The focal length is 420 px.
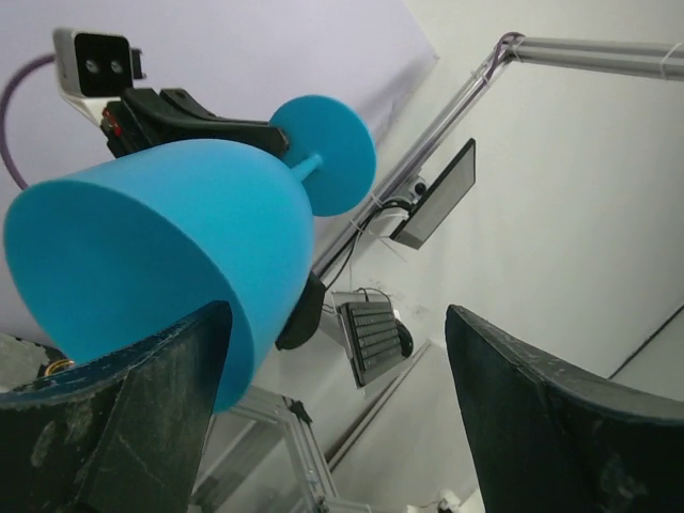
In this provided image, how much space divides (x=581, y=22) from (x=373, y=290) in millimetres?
871

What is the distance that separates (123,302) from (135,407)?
70 millimetres

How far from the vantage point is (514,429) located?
0.269 feet

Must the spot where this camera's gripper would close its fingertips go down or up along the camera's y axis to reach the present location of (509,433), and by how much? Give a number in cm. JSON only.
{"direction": "down", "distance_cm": 1.7}

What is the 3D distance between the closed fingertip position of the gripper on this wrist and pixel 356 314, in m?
0.63

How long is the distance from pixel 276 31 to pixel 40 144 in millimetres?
406

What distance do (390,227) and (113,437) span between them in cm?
71.3

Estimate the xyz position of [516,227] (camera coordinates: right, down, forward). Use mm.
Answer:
(565, -104, 1340)

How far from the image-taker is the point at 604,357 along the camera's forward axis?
7.400ft

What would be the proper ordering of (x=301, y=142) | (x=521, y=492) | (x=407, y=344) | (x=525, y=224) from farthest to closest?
(x=525, y=224), (x=407, y=344), (x=301, y=142), (x=521, y=492)

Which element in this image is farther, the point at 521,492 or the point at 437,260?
the point at 437,260

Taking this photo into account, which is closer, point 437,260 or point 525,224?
point 437,260

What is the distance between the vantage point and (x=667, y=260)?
79.38 inches

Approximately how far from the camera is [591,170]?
1.37 meters

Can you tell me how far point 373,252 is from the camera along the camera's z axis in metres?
1.11

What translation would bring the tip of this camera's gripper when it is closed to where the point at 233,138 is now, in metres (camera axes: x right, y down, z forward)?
(-0.067, -0.093, 0.106)

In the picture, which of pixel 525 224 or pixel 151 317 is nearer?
pixel 151 317

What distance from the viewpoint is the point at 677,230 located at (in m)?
1.91

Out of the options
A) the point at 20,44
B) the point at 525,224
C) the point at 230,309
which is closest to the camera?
the point at 230,309

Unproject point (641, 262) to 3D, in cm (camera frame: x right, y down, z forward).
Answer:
(137.9, 1.4, 189.6)

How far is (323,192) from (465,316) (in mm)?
150

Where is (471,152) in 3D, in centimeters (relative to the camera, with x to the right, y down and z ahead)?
(22.3, -18.2, 70.9)

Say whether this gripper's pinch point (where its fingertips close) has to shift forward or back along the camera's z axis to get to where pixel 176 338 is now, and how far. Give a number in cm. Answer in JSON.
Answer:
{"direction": "back", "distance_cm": 4.4}

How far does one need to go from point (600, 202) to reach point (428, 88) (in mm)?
942

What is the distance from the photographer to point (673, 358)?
2.31m

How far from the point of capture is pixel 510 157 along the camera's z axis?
117.3cm

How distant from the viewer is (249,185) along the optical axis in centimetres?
15.3
